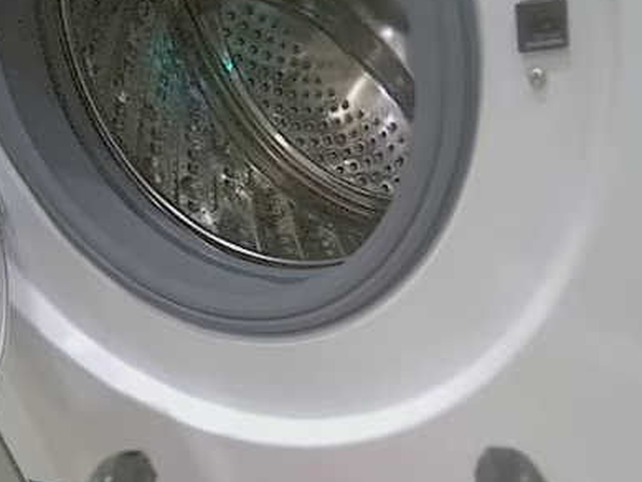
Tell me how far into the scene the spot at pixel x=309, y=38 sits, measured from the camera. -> Approximately 33.9 inches
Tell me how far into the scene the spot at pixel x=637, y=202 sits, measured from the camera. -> Approximately 15.6 inches
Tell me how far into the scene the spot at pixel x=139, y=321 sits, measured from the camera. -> Approximately 24.1 inches
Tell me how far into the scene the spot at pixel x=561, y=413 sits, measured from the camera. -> Approximately 18.1 inches
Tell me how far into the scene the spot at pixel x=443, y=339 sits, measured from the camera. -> Approximately 19.6 inches
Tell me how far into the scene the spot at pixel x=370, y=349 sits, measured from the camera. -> Approximately 20.7 inches
